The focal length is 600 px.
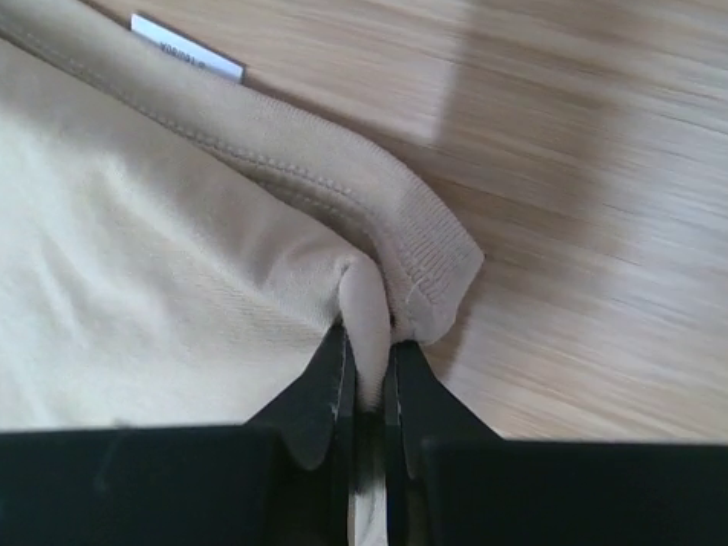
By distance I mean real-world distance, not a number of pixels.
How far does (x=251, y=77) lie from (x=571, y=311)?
0.316ft

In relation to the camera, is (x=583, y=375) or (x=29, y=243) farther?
(x=29, y=243)

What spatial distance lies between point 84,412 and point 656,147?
0.647 feet

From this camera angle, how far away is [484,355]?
0.529 feet

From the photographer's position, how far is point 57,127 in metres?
0.156

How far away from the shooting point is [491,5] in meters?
0.118

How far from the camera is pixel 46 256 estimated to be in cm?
18.0

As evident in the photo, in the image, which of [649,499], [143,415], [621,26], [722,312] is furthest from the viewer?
[143,415]

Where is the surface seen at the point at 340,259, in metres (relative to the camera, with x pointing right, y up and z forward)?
(-0.005, 0.003, 0.137)

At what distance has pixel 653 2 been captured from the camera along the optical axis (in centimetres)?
10.8

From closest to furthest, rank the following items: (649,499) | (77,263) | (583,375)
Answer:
(649,499), (583,375), (77,263)

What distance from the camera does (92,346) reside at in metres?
0.191

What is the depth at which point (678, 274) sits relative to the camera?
0.131 meters

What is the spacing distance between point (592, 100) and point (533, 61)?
1.4cm

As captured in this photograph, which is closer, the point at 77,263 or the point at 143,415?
the point at 77,263

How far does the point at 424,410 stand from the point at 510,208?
65 millimetres

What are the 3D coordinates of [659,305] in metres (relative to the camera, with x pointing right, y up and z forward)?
(0.069, -0.007, 0.136)

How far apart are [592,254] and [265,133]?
3.27 inches

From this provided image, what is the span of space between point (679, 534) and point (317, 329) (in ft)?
0.406

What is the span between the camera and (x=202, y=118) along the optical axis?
0.497 ft

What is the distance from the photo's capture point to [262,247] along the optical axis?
14.9 cm

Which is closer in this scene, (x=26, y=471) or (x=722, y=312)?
(x=26, y=471)

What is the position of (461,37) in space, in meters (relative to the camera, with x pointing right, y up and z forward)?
(0.020, 0.049, 0.123)
